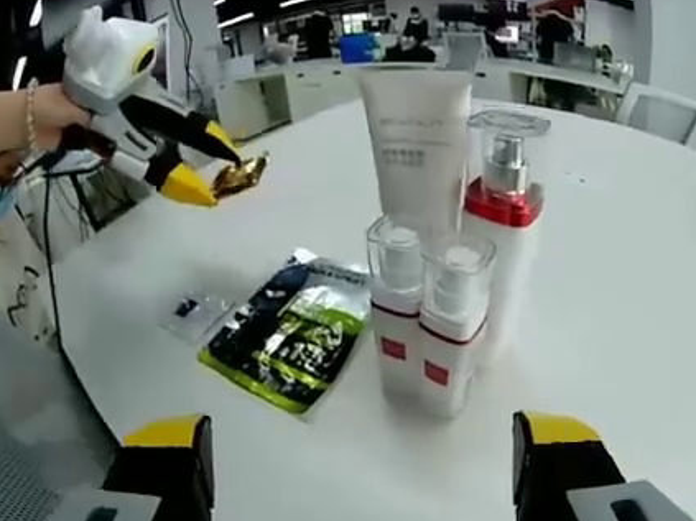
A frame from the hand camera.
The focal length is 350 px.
real distance the spot at (301, 408) to the tall white tube at pixel (413, 156) (mm) = 176
real distance the sachet at pixel (242, 171) to the red collar at pixel (505, 207) (mm) = 231
real distance the spot at (222, 272) to the spot at (101, 291) (mm) = 188
